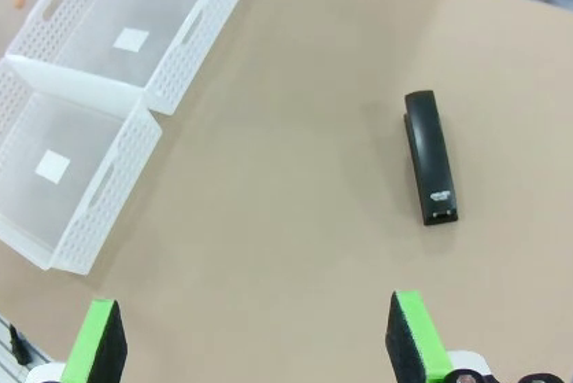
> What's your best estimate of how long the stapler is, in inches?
Somewhere around 4.8 inches.
